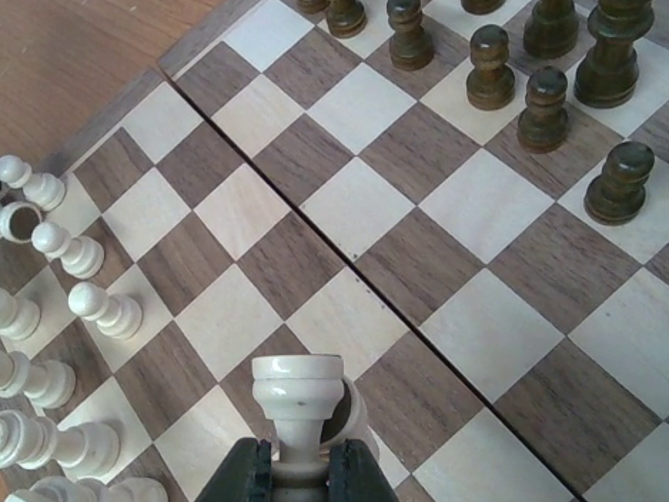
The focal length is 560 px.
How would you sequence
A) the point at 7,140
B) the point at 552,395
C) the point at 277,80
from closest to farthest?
1. the point at 552,395
2. the point at 277,80
3. the point at 7,140

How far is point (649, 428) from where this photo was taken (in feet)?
0.477

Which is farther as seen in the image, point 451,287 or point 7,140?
point 7,140

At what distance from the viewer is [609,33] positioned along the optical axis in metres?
0.159

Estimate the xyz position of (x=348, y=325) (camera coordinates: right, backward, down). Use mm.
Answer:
(4, -177, 24)

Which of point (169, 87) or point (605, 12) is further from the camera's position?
point (169, 87)

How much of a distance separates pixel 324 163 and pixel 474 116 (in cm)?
5.4

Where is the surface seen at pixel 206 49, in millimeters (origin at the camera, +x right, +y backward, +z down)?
(-57, -245, -89)

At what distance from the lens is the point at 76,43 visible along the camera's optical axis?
315mm

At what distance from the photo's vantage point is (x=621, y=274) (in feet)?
0.534

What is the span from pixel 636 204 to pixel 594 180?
0.013m

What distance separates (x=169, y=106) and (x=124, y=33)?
0.333ft

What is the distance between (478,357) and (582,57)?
10.8 centimetres

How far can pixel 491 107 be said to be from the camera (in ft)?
0.638

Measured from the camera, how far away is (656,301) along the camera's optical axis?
158mm

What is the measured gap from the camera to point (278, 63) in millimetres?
230

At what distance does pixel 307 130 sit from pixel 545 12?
3.47 inches

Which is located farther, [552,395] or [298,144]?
[298,144]

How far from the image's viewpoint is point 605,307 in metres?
0.160

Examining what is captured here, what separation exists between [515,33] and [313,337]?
0.130 meters

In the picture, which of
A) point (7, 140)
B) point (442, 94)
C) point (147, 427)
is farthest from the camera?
point (7, 140)

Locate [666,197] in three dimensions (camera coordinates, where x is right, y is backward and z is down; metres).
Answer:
(0.096, -0.169, -0.015)

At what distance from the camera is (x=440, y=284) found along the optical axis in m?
0.175
